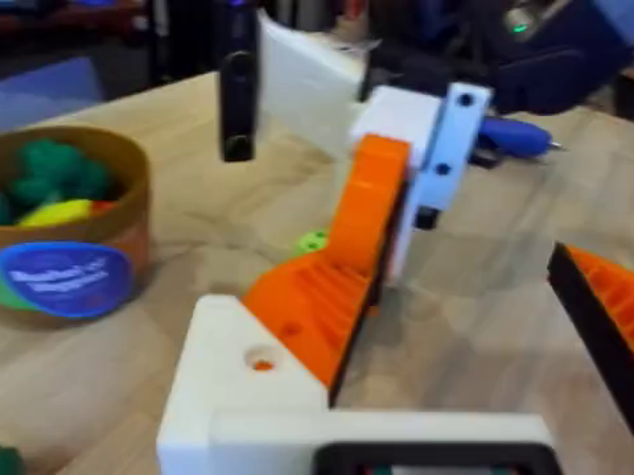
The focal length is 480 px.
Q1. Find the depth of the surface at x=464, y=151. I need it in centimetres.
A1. 23.6 cm

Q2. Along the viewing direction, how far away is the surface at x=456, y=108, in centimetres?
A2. 22.4 cm

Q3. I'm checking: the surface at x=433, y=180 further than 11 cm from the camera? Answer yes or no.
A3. yes

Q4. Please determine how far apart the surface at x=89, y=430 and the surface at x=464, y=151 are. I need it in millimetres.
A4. 271 mm

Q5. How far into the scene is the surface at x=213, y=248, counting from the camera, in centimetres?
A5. 44.1 cm

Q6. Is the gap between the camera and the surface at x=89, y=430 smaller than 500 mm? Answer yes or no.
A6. yes

